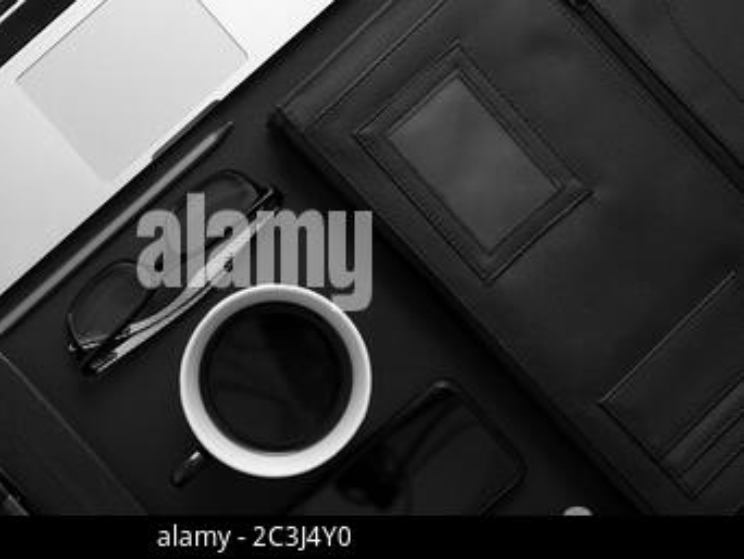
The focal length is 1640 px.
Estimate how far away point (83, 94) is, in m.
0.878
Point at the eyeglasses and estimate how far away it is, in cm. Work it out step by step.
Pixel: (162, 305)
Endpoints: (75, 355), (270, 188)
Size in the image = √((270 - 75)² + (355 - 188)²) = 257 px
Actual size ≈ 14.1 cm
Distance from the camera = focal length · actual size / size in the image = 1640 · 14.1 / 257 = 90.0 cm
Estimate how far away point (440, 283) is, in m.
0.869
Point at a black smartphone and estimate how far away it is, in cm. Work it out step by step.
Pixel: (425, 464)
Endpoints: (292, 512), (507, 440)
Size in the image = √((507 - 292)² + (512 - 440)²) = 227 px
Actual size ≈ 12.2 cm
Distance from the camera = focal length · actual size / size in the image = 1640 · 12.2 / 227 = 88.1 cm
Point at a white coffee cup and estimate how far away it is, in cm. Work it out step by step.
Pixel: (255, 455)
Endpoints: (181, 483), (344, 314)
Size in the image = √((344 - 181)² + (483 - 314)²) = 235 px
Actual size ≈ 11.9 cm
Distance from the camera = focal length · actual size / size in the image = 1640 · 11.9 / 235 = 83.0 cm
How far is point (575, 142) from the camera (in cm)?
86.5
